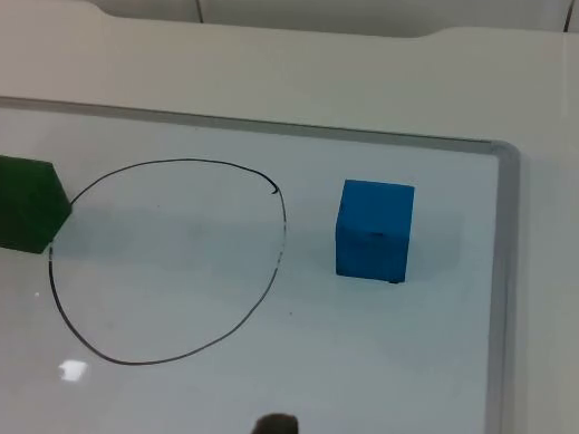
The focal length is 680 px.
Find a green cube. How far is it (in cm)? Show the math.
Location: (17, 203)
Edge pixels: (13, 249), (26, 158)
Size in pixels = √((26 - 13)² + (249 - 158)²) = 92 px
Physical size ≈ 6.8 cm
Distance from the camera = focal length · physical size / size in pixels = 680 · 6.8 / 92 = 50.3 cm
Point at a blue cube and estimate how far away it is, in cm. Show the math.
Location: (374, 229)
Edge pixels: (367, 278), (378, 182)
Size in pixels = √((378 - 367)² + (278 - 182)²) = 97 px
Physical size ≈ 6.6 cm
Distance from the camera = focal length · physical size / size in pixels = 680 · 6.6 / 97 = 46.3 cm
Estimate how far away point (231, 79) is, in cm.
65.6
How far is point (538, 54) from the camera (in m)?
0.659
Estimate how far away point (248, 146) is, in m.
0.582
